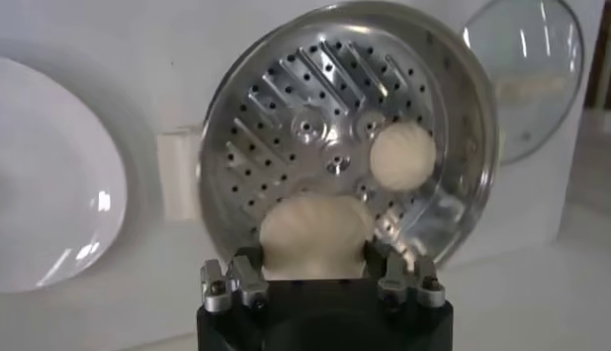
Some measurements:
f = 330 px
Q: What's the depth to point column 369, row 28?
A: 327mm
Q: What's the depth to the plate at column 47, row 181?
A: 440mm
Q: What's the depth to point column 554, row 40?
A: 557mm
Q: What's the depth to point column 430, row 37?
A: 300mm
Q: What's the depth to point column 154, row 225?
A: 499mm
Q: What's the depth to point column 54, row 293?
A: 493mm
Q: What's the z-distance of point column 163, row 120 from the camera?
A: 456mm
